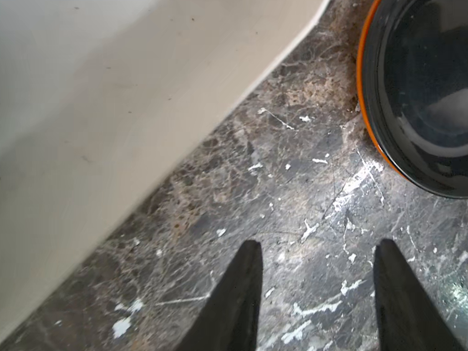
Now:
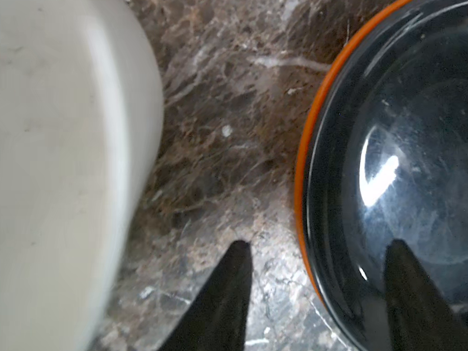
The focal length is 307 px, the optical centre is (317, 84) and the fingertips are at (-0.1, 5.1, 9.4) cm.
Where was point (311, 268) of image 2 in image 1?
[367, 109]
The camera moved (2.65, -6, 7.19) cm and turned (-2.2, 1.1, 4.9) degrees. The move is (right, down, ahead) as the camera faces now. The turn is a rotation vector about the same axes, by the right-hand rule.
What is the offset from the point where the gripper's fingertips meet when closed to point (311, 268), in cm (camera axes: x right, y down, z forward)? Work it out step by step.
Match in image 1: (367, 109)
Lens distortion: small
With the camera's turn undone = (367, 109) rotated by (2.2, -1.1, -4.9) degrees = (362, 93)
Disparity in y = 93 - 268 = -175 px
Pixels from centre = 93 - 84 = 9 px
Depth = (focal length * move down - pixels from centre * move ahead) / disparity = (307 * (-6) - 9 * 7.19) / (-175) = (-1842 - 64.71) / (-175) = -1906.71 / (-175) = 10.9 cm
Right of the camera: about -0.2 cm
Down from the camera: about 6.1 cm
Offset = (right, down, depth) - fingertips = (-0.2, 6.1, 10.9) - (-0.1, 5.1, 9.4) = (-0.1, 1.0, 1.5) cm
Between the fingers? maybe
